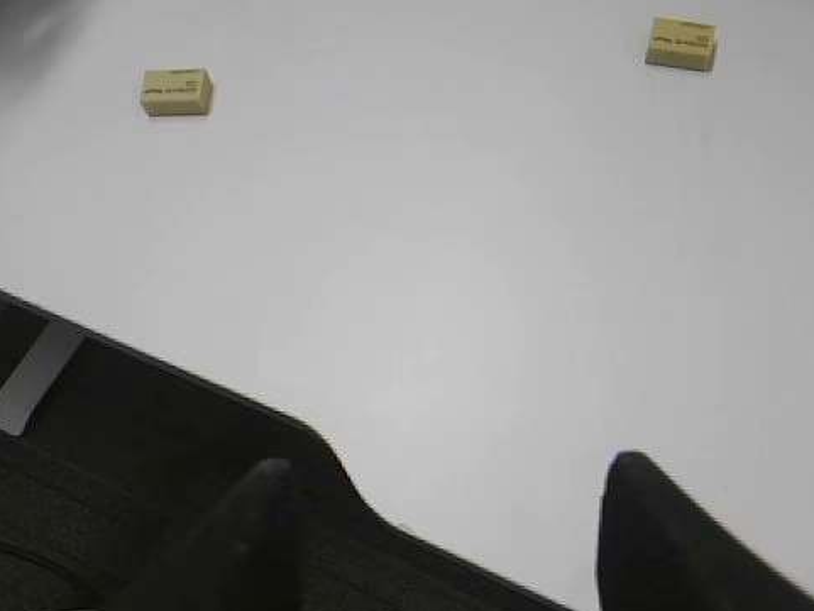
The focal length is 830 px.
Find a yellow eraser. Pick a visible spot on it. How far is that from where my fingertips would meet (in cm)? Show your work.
Where the fingertips would meet: at (452, 520), depth ≈ 12.1 cm
Yellow eraser: at (681, 43), depth ≈ 41.8 cm
Ahead = object depth − fingertip depth = 41.8 − 12.1 = 29.7 cm
Right of the fingertips ≈ 11.2 cm
Down from the fingertips ≈ -17.7 cm
Total distance = √(ahead² + right² + down²) = √(29.7² + 11.2² + (-17.7)²) = 36.3 cm
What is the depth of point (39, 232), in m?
0.41
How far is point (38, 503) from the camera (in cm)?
104.8
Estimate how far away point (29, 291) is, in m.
0.39
